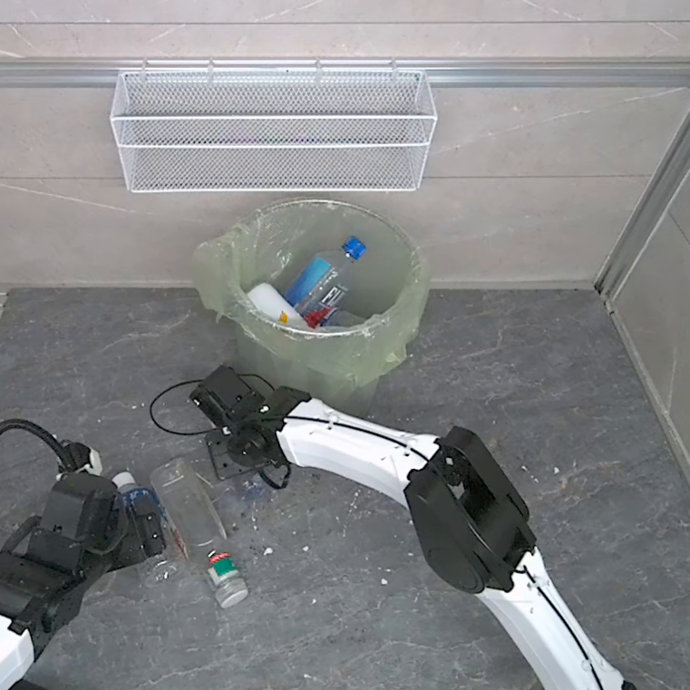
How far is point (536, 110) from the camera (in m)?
0.995
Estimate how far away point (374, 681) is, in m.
0.809
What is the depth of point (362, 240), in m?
0.963
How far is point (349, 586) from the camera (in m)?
0.886
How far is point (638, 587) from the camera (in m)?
0.888
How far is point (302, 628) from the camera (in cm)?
84.8
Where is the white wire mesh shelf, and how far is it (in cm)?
(171, 140), 95.2 cm
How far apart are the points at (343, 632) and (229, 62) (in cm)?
78.0
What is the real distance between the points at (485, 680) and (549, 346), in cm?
57.8
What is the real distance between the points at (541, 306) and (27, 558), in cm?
97.6
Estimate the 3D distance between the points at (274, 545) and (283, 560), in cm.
2.5
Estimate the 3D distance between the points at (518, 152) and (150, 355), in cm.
68.4
